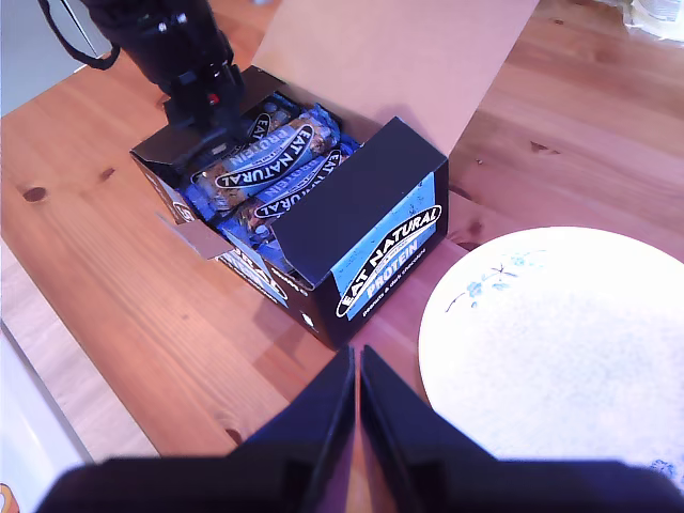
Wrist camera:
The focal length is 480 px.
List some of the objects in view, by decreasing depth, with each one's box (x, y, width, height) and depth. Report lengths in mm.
- blue protein bar: [187, 105, 153, 109]; 393 mm
- white plate: [0, 333, 89, 179]; 343 mm
- white plate: [419, 228, 265, 264]; 333 mm
- black cardboard box: [131, 66, 318, 282]; 308 mm

